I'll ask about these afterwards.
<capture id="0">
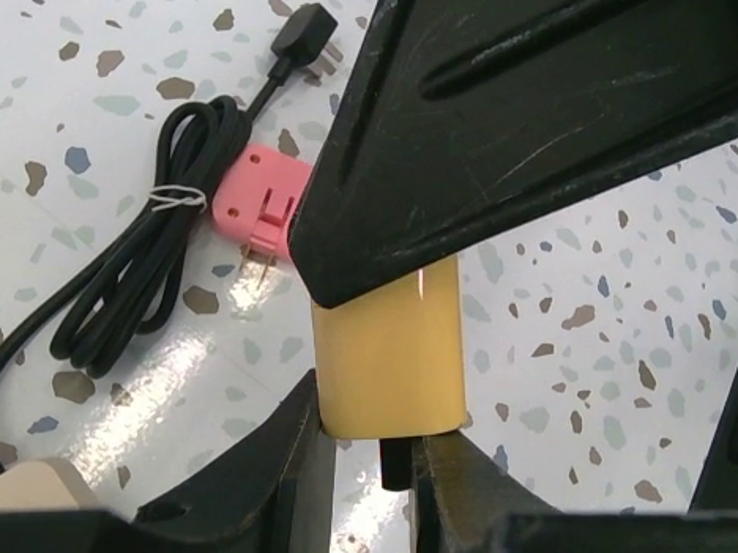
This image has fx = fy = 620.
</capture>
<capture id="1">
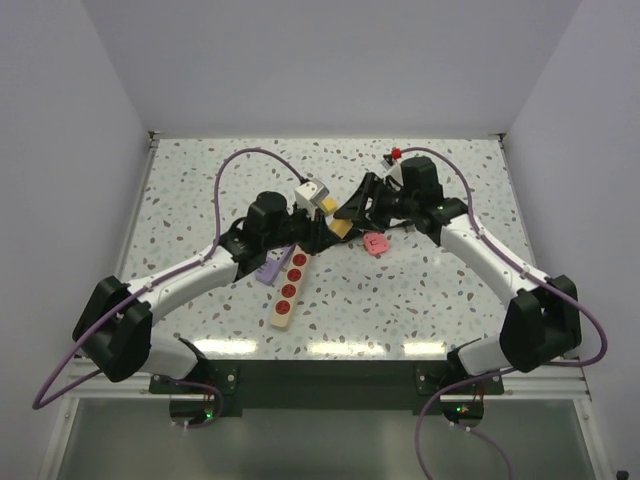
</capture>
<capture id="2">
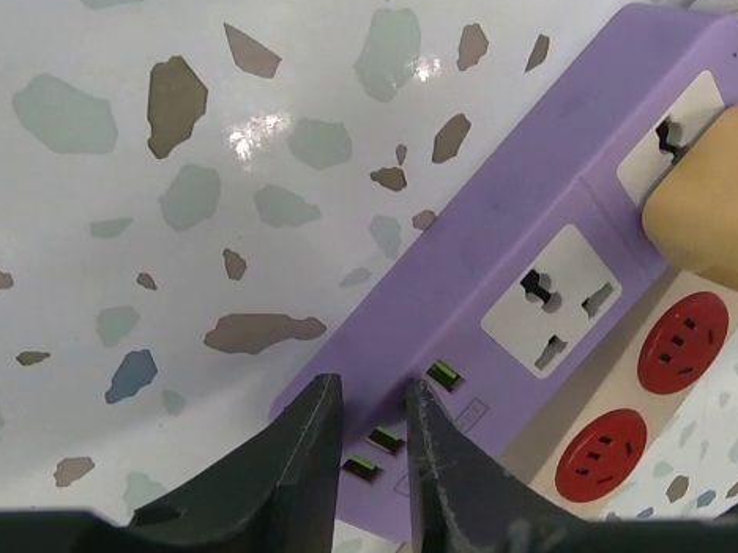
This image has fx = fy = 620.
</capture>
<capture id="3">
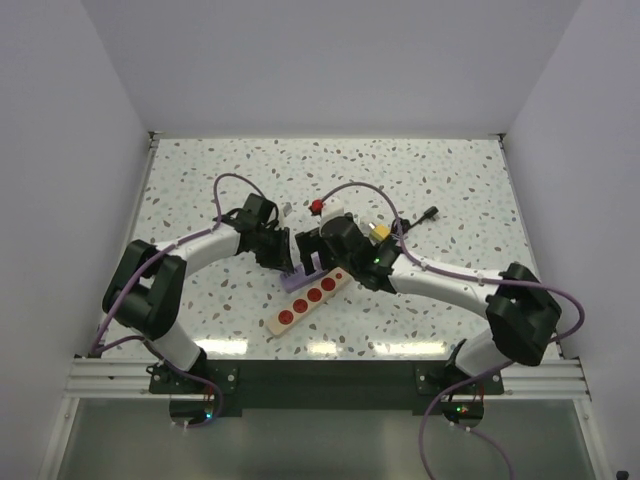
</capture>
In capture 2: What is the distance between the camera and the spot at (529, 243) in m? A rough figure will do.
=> 0.14 m.
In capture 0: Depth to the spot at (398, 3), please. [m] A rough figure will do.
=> 0.09 m.
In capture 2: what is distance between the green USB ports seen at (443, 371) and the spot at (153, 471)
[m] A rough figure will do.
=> 0.08 m.
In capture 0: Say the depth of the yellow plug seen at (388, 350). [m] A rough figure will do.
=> 0.10 m.
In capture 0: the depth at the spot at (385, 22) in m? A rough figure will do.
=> 0.09 m.
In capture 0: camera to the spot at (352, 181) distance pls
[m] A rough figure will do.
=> 0.09 m.
